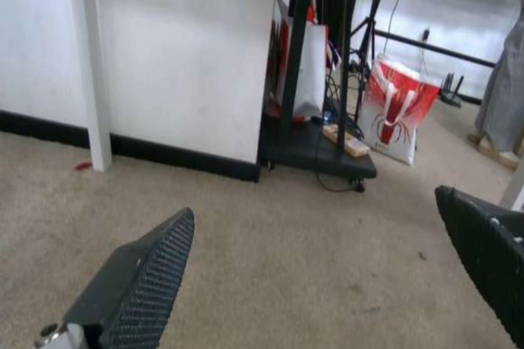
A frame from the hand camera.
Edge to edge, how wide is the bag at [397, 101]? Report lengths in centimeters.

25.8

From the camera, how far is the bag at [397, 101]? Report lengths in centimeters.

123.8

